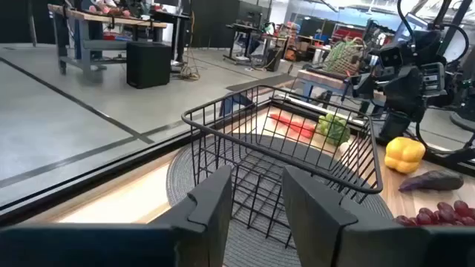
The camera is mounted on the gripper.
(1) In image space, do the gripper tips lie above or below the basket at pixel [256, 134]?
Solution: In the frame, the gripper tips are below the basket at pixel [256, 134].
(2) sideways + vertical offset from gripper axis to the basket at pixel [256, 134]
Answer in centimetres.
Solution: The gripper should go 2.7 centimetres right and 12.8 centimetres down.
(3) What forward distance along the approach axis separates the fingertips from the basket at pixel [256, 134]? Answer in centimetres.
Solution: Still 41.8 centimetres.
